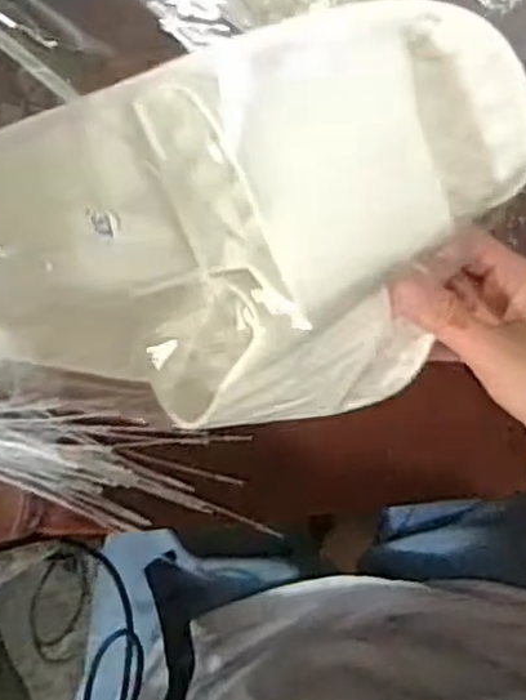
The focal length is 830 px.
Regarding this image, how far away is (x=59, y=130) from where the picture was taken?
1.014 feet

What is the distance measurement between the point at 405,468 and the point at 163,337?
0.37 meters

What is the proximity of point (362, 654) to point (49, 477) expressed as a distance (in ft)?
0.85

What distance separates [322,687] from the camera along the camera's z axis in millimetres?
560

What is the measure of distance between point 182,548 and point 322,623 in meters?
0.12

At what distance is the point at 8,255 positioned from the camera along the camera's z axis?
1.077 feet

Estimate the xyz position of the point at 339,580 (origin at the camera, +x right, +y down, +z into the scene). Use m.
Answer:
(0.062, 0.179, 0.656)

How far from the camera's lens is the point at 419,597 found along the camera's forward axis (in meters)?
0.60

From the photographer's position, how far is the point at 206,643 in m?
0.64

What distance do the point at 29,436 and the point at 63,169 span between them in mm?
195

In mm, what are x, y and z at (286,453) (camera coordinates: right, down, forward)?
(23, 86, 709)

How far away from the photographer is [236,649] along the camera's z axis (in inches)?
24.57

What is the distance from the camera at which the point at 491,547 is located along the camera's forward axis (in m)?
0.63

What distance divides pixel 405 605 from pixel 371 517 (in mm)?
113

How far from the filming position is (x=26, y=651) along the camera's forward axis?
122.8 centimetres

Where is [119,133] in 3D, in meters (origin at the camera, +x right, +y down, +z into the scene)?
(-0.053, -0.082, 0.314)

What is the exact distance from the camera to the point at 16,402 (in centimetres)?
48.1
